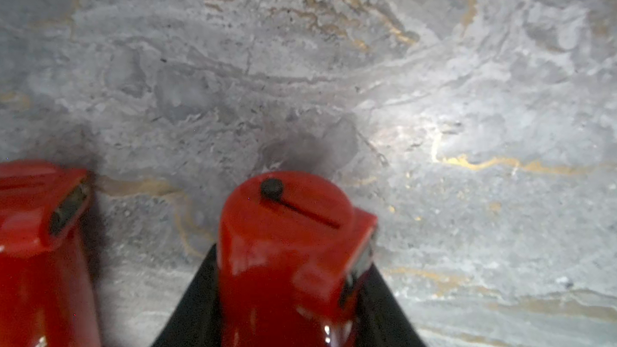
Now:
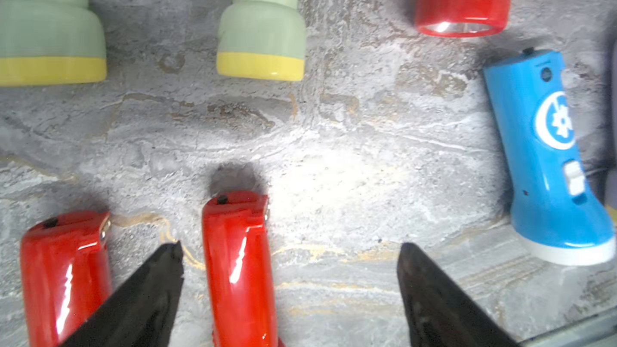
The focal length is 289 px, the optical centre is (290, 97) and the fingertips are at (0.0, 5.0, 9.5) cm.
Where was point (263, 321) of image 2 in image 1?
out of view
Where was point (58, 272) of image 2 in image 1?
out of view
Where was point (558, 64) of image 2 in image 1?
out of view
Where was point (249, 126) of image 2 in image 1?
[363, 37]
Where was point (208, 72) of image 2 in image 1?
out of view
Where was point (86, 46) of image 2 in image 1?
out of view
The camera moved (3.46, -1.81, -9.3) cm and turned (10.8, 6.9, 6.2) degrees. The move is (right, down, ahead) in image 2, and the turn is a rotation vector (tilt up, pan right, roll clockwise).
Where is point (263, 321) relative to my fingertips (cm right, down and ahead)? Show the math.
Same point in image 1: out of view, so can't triangulate
Depth ≈ 15.5 cm
Right of the camera ≈ -1.4 cm
Down from the camera ≈ 11.3 cm
From the fingertips = (right, down, depth) - fingertips = (-1.4, 11.3, 15.5) - (0.0, 5.0, 9.5) = (-1.4, 6.3, 6.0) cm
Is that point where the fingertips would close? no
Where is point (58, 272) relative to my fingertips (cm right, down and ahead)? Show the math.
Same point in image 1: out of view, so can't triangulate
Depth ≈ 14.3 cm
Right of the camera ≈ -11.5 cm
Down from the camera ≈ 8.2 cm
From the fingertips = (right, down, depth) - fingertips = (-11.5, 8.2, 14.3) - (0.0, 5.0, 9.5) = (-11.5, 3.2, 4.8) cm
Is that point where the fingertips would close? no
